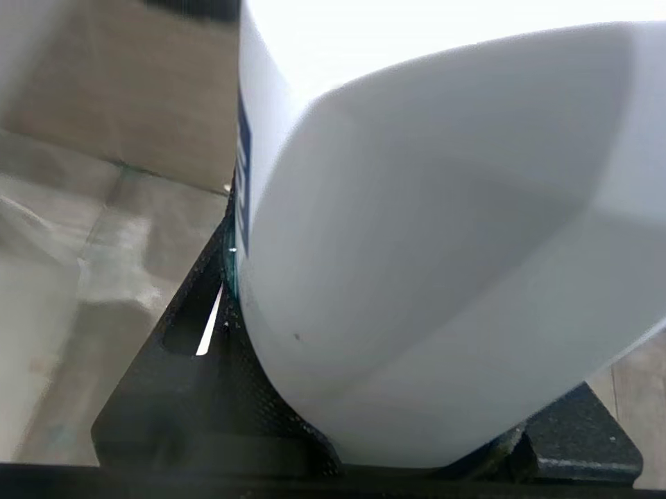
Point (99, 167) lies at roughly 54 cm from the camera.
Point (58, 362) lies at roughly 46 cm from the camera.
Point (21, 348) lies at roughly 42 cm from the camera.
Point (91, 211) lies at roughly 55 cm from the camera.
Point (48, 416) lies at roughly 44 cm from the camera.
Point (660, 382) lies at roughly 62 cm from the camera.
